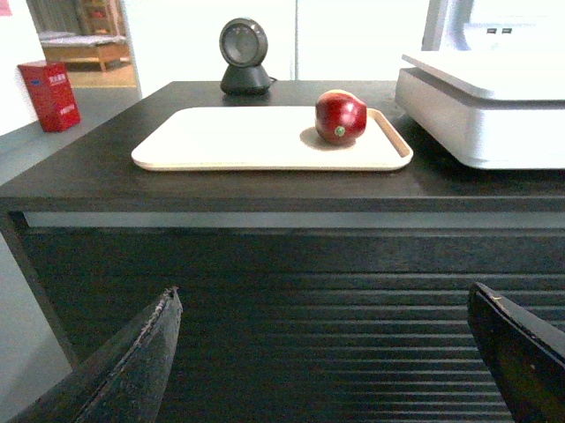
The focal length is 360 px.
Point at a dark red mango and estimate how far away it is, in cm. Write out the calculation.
Location: (341, 115)
Edge pixels: (315, 118), (366, 118)
Size in pixels = 366 - 315 = 51 px
True size ≈ 6.0 cm
Distance from the camera = focal length × true size / size in pixels = 360 × 6.0 / 51 = 42.4 cm
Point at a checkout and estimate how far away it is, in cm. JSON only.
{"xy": [265, 290], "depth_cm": 36.4}
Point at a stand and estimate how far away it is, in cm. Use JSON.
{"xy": [244, 58], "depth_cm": 67.6}
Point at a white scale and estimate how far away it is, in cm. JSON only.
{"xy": [485, 107], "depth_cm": 31.0}
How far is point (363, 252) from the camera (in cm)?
34.4
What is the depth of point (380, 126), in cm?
49.5
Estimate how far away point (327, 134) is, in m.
0.411
